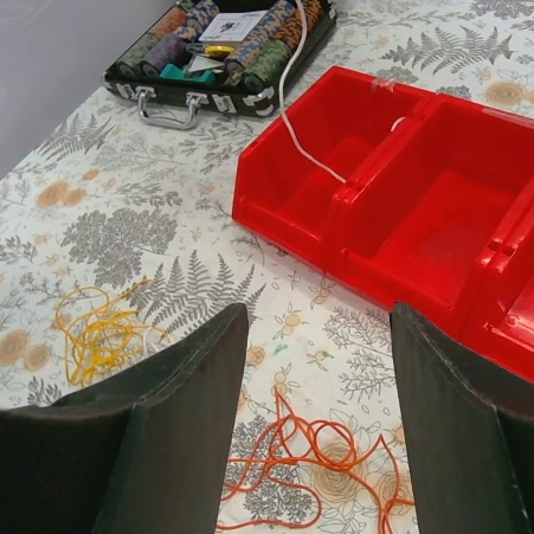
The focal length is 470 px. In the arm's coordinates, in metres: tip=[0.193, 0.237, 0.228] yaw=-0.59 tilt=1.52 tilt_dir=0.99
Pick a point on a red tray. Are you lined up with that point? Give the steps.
Red tray: at (504, 238)
Where the gripper would land if lowered vertically: (403, 466)
Offset right in the image ≈ 0.088 m
Offset up in the image ≈ 0.118 m
Image right, in the arm's axes = (cos(yaw), sin(yaw)) = (cos(-0.59), sin(-0.59)) = (0.831, -0.556)
Image up, in the arm's axes = (-sin(yaw), cos(yaw)) = (0.556, 0.831)
Move = offset right × image right + offset up × image up = 0.088 × (0.831, -0.556) + 0.118 × (0.556, 0.831) = (0.139, 0.049) m
Target = tip + move = (0.193, 0.237) + (0.139, 0.049) = (0.332, 0.286) m
Length of the move = √(0.139² + 0.049²) = 0.147 m
Lined up (within 0.02 m)? 0.147 ≥ 0.02, so no
